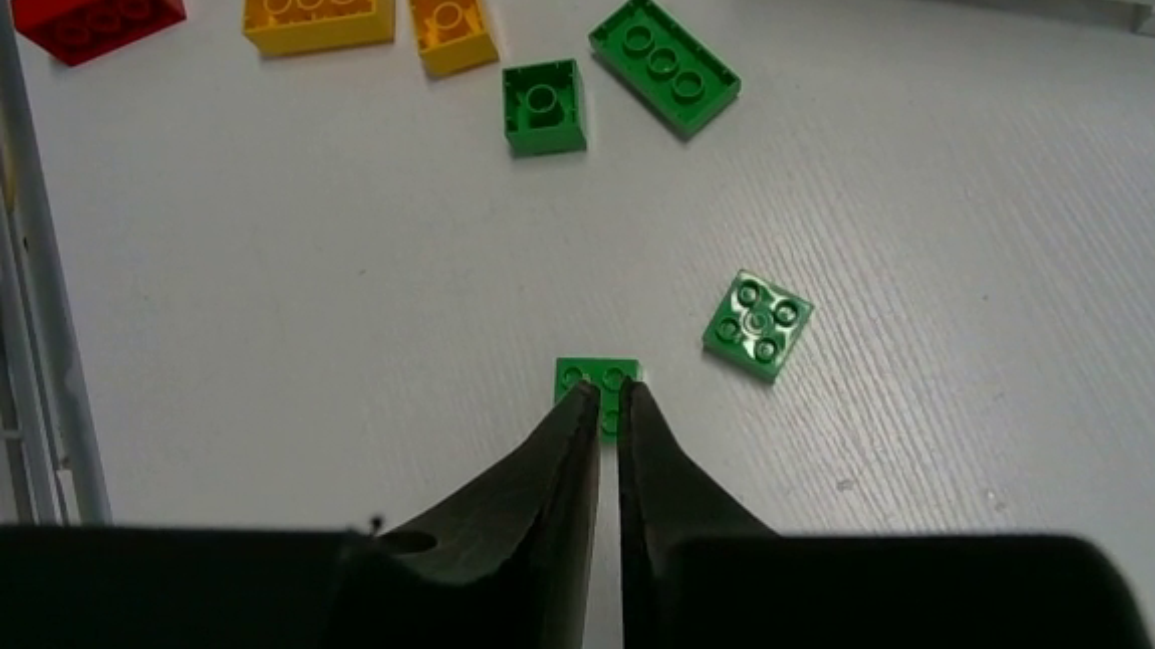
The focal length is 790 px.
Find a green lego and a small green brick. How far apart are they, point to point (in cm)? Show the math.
Green lego: at (639, 41), depth ~ 34.5 cm
Small green brick: at (543, 91), depth ~ 33.2 cm
Offset across the image ~ 4.8 cm
Depth offset = 34.5 - 33.2 = 1.3 cm
Distance = sqrt(offset across the image**2 + depth offset**2) = sqrt(4.8**2 + 1.3**2) = 5.0 cm
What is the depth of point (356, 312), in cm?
33.8
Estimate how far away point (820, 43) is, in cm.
34.2
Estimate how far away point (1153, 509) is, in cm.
28.2
